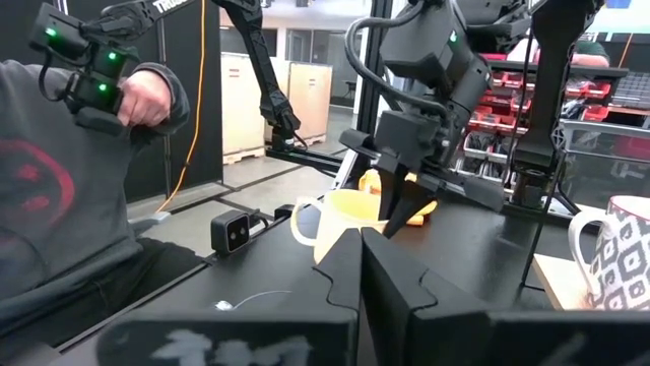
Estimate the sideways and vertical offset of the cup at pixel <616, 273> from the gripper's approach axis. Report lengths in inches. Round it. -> Right by 10 in; down by 5 in.
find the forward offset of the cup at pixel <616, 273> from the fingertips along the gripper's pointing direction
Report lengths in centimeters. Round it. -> Approximately 15 cm.
